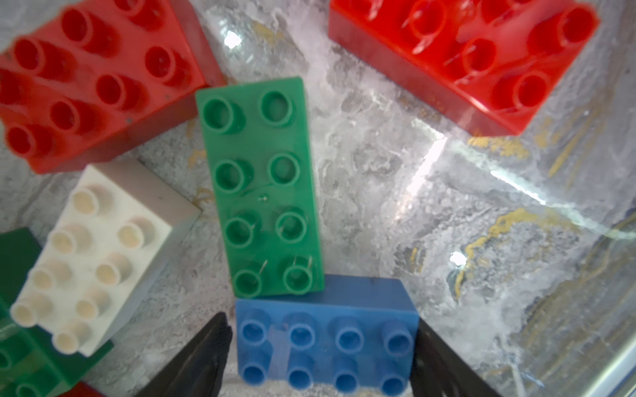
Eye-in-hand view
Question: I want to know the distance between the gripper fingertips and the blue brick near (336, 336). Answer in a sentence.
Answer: The Euclidean distance from the gripper fingertips to the blue brick near (336, 336) is 2.4cm.

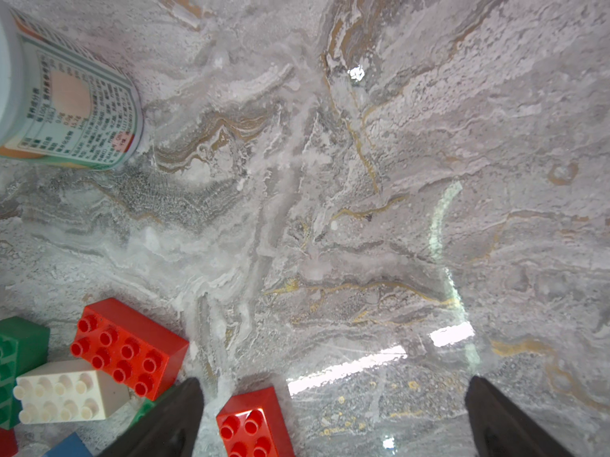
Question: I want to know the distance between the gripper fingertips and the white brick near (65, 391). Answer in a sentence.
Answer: The Euclidean distance from the gripper fingertips to the white brick near (65, 391) is 19.3cm.

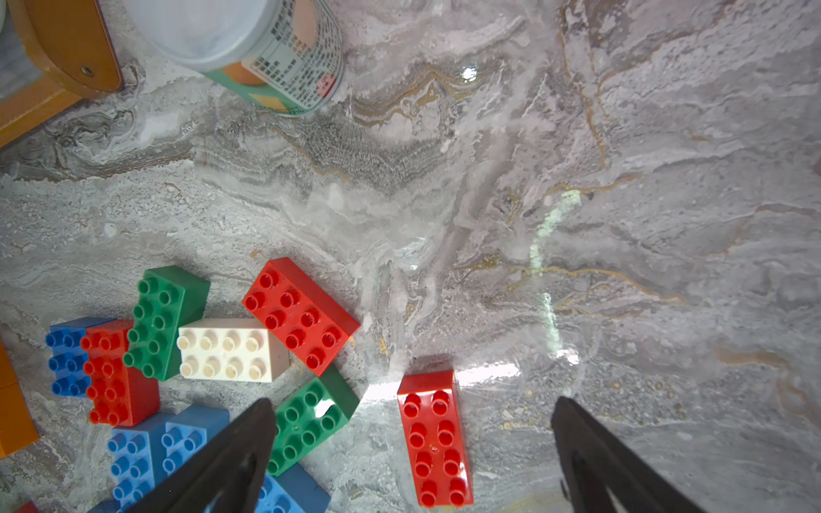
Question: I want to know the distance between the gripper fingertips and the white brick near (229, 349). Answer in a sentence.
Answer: The Euclidean distance from the gripper fingertips to the white brick near (229, 349) is 13.7cm.

